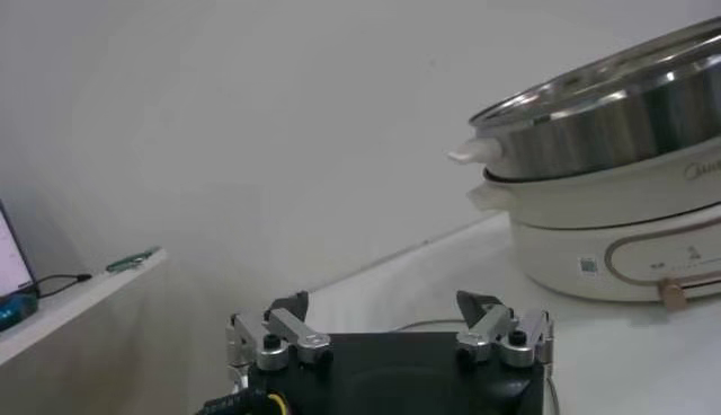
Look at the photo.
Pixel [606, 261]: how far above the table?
approx. 5.8 cm
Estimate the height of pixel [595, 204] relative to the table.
approx. 11.5 cm
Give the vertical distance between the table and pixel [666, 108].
approx. 18.4 cm
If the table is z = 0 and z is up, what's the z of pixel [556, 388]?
approx. 0.0 cm
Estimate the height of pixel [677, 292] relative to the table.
approx. 2.5 cm
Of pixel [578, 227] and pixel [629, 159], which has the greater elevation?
pixel [629, 159]
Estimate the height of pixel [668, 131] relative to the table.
approx. 16.6 cm
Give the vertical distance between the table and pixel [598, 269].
approx. 4.9 cm
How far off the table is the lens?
approx. 26.2 cm
